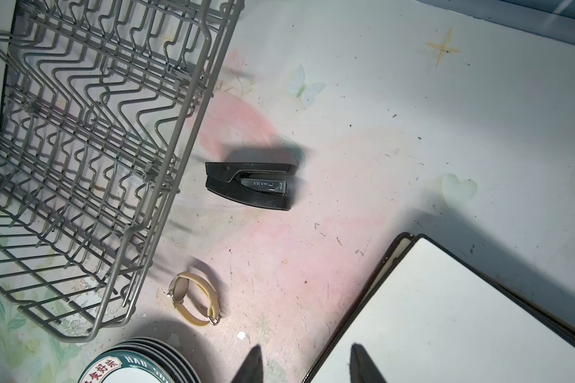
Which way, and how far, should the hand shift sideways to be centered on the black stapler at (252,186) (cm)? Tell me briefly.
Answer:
Just about 5.6 cm to the left.
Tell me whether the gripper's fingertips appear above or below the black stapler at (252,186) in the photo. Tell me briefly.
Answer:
The gripper's fingertips appear below the black stapler at (252,186) in the photo.
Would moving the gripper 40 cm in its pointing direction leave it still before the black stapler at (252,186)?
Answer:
No
